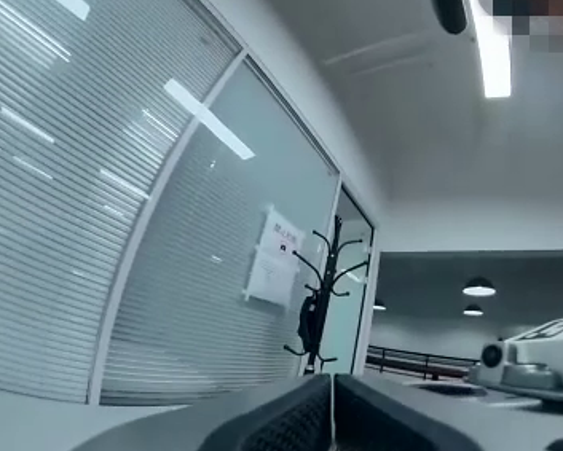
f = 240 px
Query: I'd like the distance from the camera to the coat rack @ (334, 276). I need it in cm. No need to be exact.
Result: I'd estimate 113 centimetres.
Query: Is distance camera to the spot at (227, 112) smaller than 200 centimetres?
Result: yes
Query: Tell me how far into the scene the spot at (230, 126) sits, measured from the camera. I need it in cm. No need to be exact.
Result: I'd estimate 108 centimetres.
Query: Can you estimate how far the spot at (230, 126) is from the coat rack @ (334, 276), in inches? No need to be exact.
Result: roughly 34 inches
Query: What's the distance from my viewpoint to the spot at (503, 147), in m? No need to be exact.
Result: Roughly 1.87 metres from the viewpoint.
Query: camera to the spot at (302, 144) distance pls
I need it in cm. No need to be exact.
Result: Depth: 147 centimetres.
